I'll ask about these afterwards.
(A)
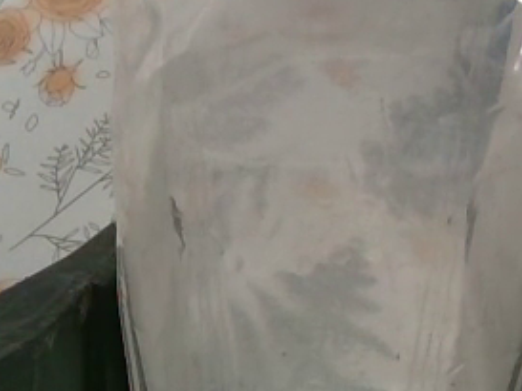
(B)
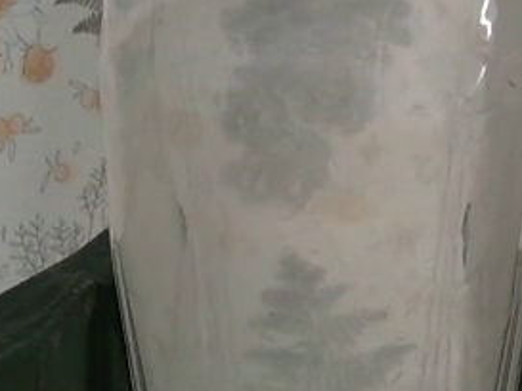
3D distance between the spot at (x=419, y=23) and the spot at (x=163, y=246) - 40 millimeters
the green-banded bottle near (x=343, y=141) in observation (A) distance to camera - 73 millimeters
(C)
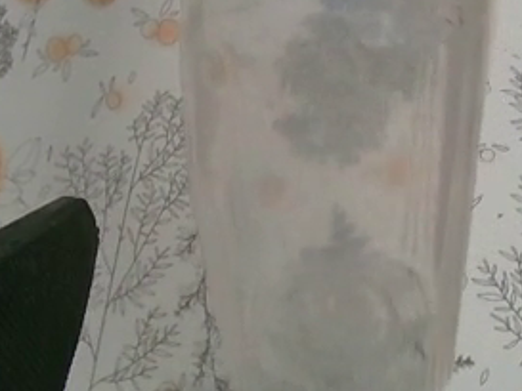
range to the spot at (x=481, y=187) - 321 millimeters
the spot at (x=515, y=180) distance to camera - 317 millimeters
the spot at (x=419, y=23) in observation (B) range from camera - 73 millimeters
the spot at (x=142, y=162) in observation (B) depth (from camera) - 87 millimeters
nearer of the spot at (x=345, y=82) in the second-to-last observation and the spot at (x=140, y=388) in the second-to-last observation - The spot at (x=345, y=82) in the second-to-last observation
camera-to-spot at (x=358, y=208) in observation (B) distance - 79 millimeters
